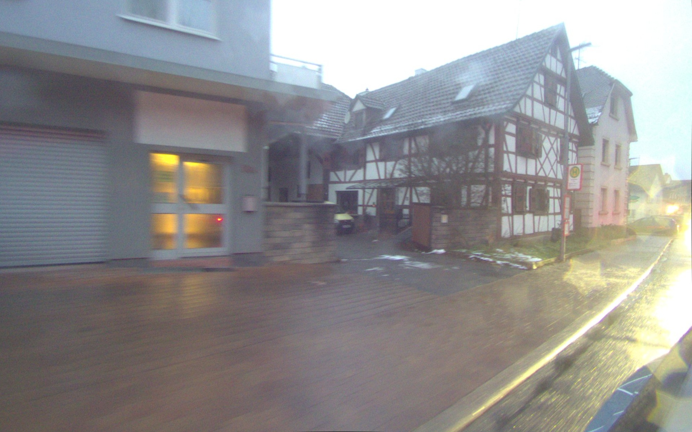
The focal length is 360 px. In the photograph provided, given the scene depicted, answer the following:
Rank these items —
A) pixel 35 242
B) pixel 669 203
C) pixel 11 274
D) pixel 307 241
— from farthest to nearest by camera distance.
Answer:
pixel 669 203
pixel 307 241
pixel 35 242
pixel 11 274

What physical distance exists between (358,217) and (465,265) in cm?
1059

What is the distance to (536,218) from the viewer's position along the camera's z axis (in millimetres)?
14803

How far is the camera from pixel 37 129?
6007 millimetres

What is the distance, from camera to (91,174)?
21.0 ft

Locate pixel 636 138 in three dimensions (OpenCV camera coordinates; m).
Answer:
(18.98, -4.53, 22.99)

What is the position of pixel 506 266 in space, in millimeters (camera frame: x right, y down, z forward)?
(4214, 1352, 9153)

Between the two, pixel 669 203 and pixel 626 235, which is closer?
pixel 626 235

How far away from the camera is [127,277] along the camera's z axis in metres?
5.70

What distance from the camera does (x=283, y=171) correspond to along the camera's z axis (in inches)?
1007

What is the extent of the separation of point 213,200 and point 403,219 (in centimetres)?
1103

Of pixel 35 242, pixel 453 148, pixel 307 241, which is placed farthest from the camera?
pixel 453 148

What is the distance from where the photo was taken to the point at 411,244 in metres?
13.6

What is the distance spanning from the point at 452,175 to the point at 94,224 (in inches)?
397

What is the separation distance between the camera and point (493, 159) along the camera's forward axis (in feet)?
36.6

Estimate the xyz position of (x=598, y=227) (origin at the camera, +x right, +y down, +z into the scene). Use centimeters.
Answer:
(1377, 82, 1913)

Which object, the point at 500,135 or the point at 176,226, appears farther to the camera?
the point at 500,135

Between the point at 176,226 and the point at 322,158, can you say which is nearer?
the point at 176,226

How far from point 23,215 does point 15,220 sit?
13cm

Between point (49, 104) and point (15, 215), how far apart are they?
1.87 m

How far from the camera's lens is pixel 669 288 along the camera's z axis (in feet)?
24.8

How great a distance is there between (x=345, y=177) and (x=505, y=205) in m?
9.38

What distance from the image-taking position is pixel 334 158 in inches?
826
